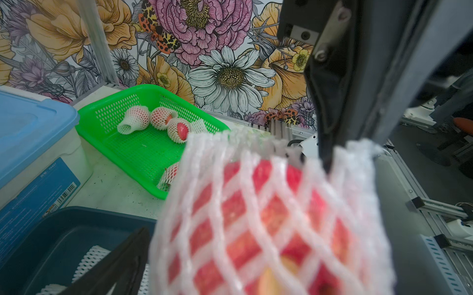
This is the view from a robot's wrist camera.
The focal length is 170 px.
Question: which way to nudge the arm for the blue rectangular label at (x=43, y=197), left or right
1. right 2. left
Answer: 2. left

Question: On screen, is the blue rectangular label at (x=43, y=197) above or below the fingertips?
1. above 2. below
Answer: 1. above

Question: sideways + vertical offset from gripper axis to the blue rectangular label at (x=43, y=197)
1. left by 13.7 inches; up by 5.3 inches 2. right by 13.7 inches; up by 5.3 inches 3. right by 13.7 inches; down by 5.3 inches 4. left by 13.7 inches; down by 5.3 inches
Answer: 4. left by 13.7 inches; down by 5.3 inches

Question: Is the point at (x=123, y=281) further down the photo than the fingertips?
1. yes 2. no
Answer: 1. yes

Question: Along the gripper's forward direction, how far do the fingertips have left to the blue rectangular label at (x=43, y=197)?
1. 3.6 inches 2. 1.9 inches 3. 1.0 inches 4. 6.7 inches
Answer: 4. 6.7 inches

